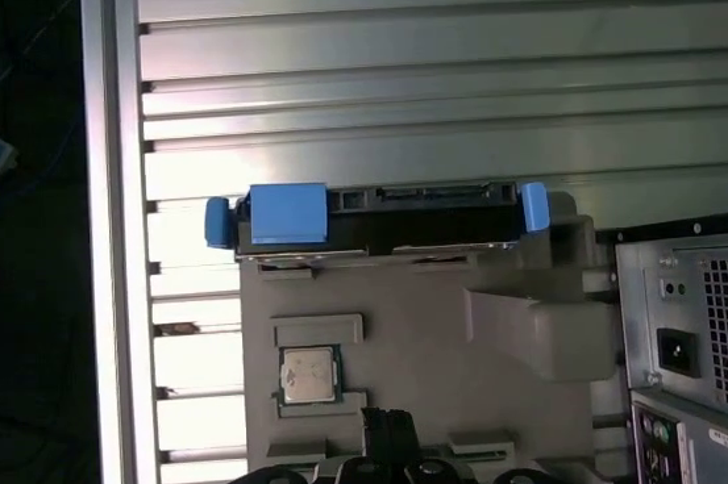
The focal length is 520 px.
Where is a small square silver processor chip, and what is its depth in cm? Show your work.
Location: (308, 368)
Endpoints: (281, 375), (335, 375)
Size in the image = 335 - 281 = 54 px
Actual size ≈ 3.3 cm
Distance = focal length * actual size / size in the image = 520 * 3.3 / 54 = 31.8 cm
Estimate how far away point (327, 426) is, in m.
0.320
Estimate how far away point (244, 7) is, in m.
0.345
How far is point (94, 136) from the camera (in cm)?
33.5
